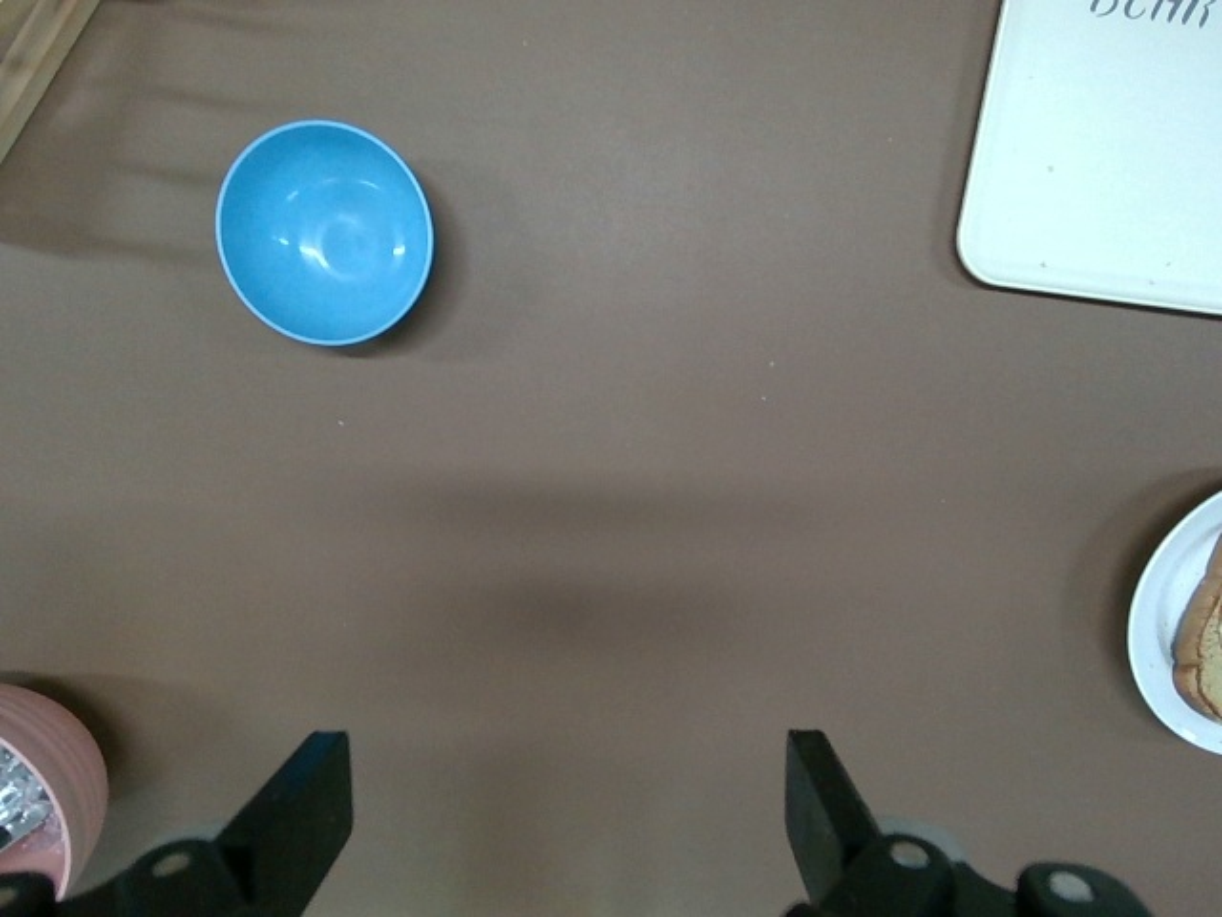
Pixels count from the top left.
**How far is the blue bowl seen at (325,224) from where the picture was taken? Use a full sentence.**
The image puts the blue bowl seen at (325,224) at a depth of 492 mm.

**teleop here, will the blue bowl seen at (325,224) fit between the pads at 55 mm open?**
no

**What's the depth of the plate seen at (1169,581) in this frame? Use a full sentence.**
The distance between the lens and the plate seen at (1169,581) is 539 mm.

